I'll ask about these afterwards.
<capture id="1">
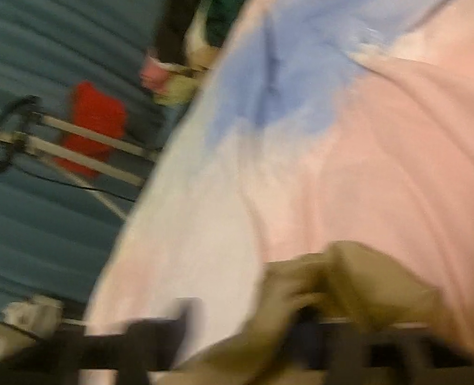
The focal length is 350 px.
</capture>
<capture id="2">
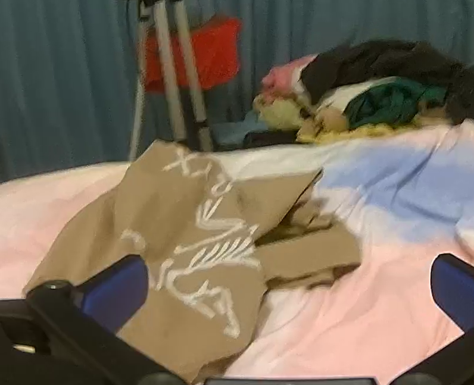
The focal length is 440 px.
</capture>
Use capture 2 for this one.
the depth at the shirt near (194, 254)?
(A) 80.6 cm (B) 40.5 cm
B
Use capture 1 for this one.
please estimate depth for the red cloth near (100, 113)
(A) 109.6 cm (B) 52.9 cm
A
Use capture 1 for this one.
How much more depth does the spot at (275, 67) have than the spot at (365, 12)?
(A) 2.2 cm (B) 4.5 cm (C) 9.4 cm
C
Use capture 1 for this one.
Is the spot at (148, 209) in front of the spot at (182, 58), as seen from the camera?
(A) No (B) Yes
B
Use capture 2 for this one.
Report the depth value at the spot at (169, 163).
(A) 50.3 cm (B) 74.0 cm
A
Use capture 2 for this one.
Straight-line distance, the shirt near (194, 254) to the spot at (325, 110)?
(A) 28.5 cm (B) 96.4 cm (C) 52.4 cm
B
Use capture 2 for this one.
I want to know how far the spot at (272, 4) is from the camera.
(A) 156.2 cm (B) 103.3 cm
A
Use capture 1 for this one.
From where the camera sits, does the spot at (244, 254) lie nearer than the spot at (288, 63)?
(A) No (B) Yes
B
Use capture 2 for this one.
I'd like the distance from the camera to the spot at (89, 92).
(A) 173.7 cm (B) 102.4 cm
A
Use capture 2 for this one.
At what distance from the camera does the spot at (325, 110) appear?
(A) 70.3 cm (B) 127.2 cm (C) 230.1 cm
B
